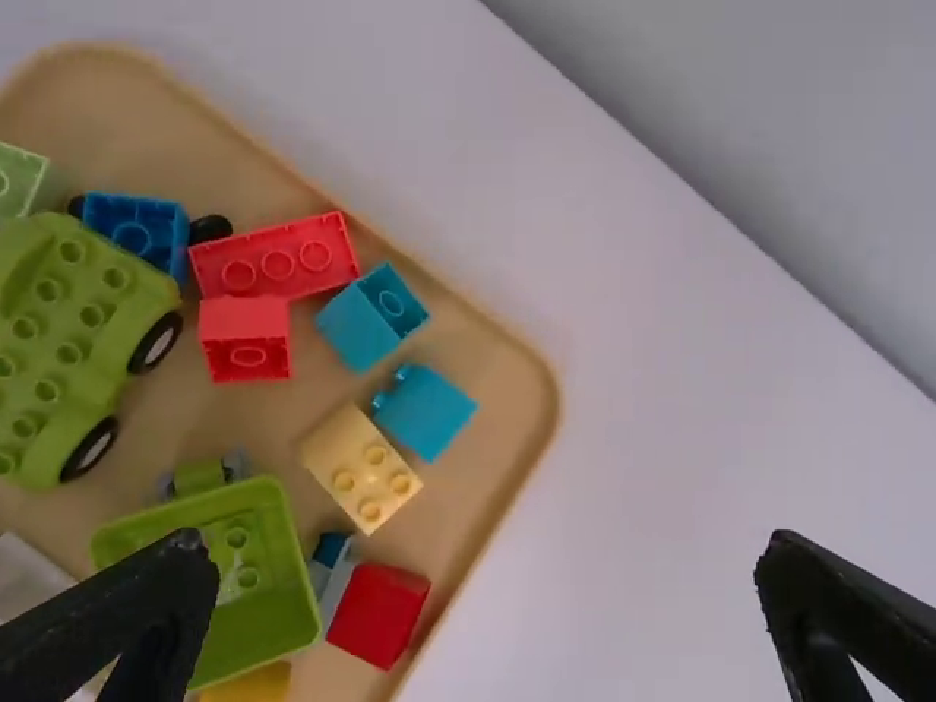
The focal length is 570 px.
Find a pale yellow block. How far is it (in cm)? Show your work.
Pixel: (363, 467)
Opposite edges: (320, 424), (396, 511)
Span in pixels = √((396 − 320)² + (511 − 424)²) = 116 px
True span ≈ 4.9 cm
Depth = focal length × true span ÷ span in pixels = 570 × 4.9 ÷ 116 = 24.1 cm
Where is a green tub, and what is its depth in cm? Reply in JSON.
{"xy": [271, 598], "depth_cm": 21.3}
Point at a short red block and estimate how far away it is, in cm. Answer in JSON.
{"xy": [243, 335], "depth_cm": 21.3}
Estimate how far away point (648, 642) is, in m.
0.295
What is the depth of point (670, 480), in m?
0.303
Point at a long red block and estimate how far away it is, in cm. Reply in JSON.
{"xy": [277, 261], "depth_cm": 24.0}
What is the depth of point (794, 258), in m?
0.354
